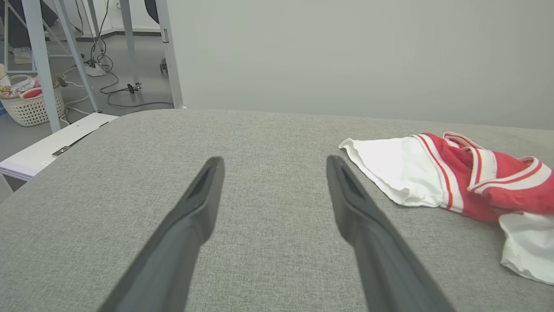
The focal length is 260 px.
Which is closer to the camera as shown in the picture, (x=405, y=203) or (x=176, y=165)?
(x=405, y=203)

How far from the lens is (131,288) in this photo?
5.6 cm

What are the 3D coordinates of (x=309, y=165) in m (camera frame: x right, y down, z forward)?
(0.040, 0.012, 0.322)

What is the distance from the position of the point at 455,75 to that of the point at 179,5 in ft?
2.216

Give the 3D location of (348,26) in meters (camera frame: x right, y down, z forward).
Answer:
(0.162, -0.292, 0.581)

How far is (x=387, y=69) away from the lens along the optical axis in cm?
62.7

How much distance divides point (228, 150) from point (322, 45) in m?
0.405

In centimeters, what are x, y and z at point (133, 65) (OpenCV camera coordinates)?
(-80.2, -50.9, 138.9)

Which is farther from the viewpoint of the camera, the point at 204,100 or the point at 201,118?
the point at 204,100

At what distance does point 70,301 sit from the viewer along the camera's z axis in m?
0.185

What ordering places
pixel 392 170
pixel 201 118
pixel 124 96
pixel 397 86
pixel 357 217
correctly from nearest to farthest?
pixel 357 217, pixel 392 170, pixel 201 118, pixel 397 86, pixel 124 96

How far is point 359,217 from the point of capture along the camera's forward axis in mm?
77

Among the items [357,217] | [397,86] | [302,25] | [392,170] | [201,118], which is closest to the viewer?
[357,217]

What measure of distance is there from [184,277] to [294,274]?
16.1cm

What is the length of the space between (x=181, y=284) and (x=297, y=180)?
23.8 cm

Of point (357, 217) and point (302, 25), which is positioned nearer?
point (357, 217)

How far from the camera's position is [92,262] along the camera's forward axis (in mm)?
210

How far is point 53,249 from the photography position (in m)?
0.219

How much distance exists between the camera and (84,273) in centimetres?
20.3

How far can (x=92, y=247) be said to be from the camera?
22.1 centimetres

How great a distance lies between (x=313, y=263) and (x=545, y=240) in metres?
0.214

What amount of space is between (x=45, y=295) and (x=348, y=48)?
2.146ft

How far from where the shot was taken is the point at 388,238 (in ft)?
0.227
